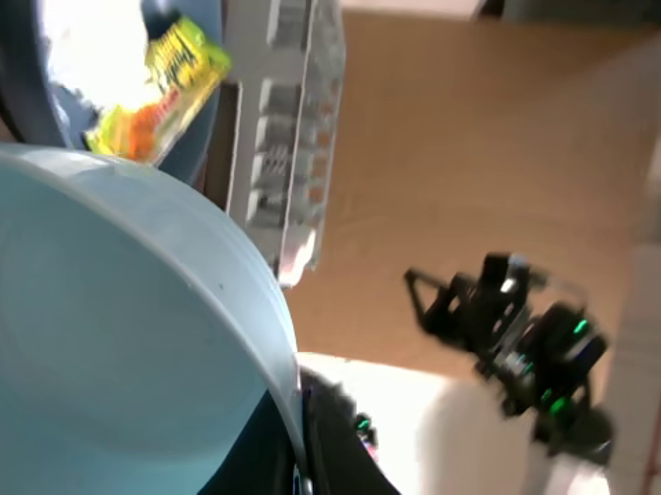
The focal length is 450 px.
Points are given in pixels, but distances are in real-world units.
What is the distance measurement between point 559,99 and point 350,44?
47.3cm

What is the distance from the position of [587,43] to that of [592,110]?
0.469 ft

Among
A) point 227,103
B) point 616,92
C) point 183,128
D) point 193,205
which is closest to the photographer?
point 193,205

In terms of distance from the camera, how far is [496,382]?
0.52 metres

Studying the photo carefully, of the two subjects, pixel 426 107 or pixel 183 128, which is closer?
pixel 183 128

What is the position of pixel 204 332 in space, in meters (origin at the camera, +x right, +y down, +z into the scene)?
(-0.037, 0.025, 0.129)

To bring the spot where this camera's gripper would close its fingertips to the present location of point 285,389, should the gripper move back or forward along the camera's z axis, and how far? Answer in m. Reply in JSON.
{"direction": "back", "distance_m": 0.018}

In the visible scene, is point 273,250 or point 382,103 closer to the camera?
point 273,250

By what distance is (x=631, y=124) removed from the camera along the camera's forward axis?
39.04 inches

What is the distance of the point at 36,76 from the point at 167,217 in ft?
0.44

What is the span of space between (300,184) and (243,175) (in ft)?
1.56

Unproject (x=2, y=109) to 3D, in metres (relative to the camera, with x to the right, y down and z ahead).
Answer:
(-0.157, -0.066, 0.200)

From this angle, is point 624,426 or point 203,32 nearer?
point 203,32

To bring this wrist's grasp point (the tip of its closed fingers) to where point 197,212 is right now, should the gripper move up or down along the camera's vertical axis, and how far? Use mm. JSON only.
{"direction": "up", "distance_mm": 42}

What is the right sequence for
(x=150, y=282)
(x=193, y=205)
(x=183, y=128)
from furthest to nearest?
(x=183, y=128)
(x=150, y=282)
(x=193, y=205)

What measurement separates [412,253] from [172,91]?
806 millimetres

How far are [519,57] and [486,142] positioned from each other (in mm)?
195

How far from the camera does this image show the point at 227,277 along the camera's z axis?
0.282 ft

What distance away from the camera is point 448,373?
41.68 inches

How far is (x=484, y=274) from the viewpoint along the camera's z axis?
1.808 feet

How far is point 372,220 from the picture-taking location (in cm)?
105.3

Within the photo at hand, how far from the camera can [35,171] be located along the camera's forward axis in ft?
0.23

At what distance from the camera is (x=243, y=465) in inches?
2.45

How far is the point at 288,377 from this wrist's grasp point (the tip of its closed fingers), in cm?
1.5

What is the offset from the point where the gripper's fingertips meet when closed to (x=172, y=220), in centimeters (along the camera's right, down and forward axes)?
(-2.2, -3.9, -1.1)

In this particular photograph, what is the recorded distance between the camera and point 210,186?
0.49 metres

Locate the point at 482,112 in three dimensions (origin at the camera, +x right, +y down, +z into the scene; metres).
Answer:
(0.334, -0.300, 1.018)
